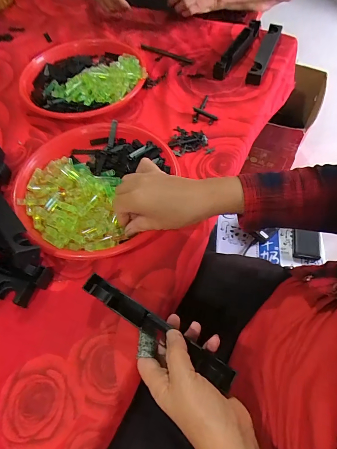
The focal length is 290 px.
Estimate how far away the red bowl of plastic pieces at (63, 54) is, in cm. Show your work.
Endpoints: (20, 94), (145, 64)
Real span ≈ 26.2 cm
Span in the image = √((145 − 20)² + (94 − 64)²) = 129 px
Depth = focal length × real span ÷ span in the image = 290 × 26.2 ÷ 129 = 58.9 cm
